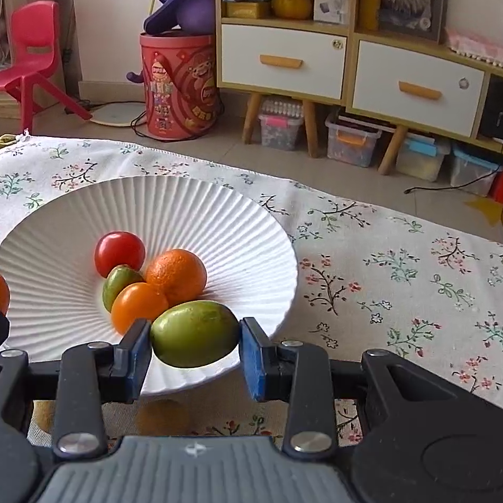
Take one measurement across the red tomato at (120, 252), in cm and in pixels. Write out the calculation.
Actual size ≈ 3.7 cm
Endpoints: (94, 258), (144, 247)
Size in pixels = √((144 − 94)² + (258 − 247)²) = 51 px
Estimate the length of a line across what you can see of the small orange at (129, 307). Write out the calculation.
Actual size ≈ 3.5 cm
Endpoints: (111, 317), (162, 292)
Size in pixels = √((162 − 111)² + (317 − 292)²) = 57 px
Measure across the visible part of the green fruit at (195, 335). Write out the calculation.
Actual size ≈ 2.3 cm
Endpoints: (187, 302), (203, 365)
Size in pixels = √((203 − 187)² + (365 − 302)²) = 65 px
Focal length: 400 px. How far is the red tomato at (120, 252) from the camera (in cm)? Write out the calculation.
Depth = focal length × actual size ÷ size in pixels = 400 × 3.7 ÷ 51 = 29.0 cm
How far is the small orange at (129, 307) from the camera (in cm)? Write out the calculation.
Depth = focal length × actual size ÷ size in pixels = 400 × 3.5 ÷ 57 = 24.6 cm
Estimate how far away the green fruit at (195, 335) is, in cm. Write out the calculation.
Depth = focal length × actual size ÷ size in pixels = 400 × 2.3 ÷ 65 = 14.2 cm
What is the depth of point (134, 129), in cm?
136.2
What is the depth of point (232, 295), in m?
0.255
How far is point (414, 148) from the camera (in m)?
1.009
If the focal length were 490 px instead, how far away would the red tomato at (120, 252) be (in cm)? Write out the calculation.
Depth = focal length × actual size ÷ size in pixels = 490 × 3.7 ÷ 51 = 35.5 cm
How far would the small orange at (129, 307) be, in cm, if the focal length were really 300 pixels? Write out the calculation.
Depth = focal length × actual size ÷ size in pixels = 300 × 3.5 ÷ 57 = 18.4 cm
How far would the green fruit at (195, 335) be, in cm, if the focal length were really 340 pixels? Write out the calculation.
Depth = focal length × actual size ÷ size in pixels = 340 × 2.3 ÷ 65 = 12.0 cm
